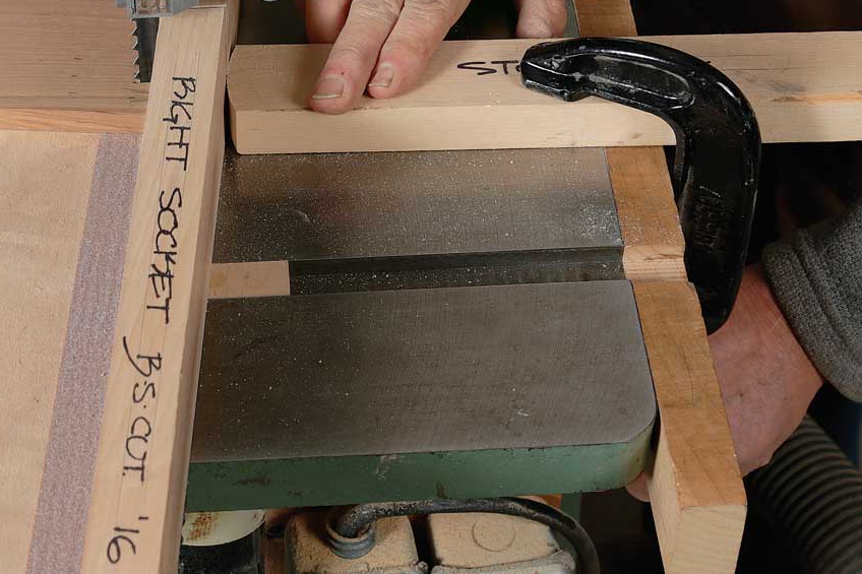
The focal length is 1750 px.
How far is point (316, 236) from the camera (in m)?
0.929
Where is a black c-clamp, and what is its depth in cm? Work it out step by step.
Location: (697, 143)
Endpoints: (603, 39), (746, 253)
Apparent size = √((746 - 603)² + (253 - 39)²) = 257 px
Physical size ≈ 14.0 cm
Depth = focal length · physical size / apparent size = 1750 · 14.0 / 257 = 95.3 cm
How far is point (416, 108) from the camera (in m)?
0.955
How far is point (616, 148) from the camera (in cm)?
98.7
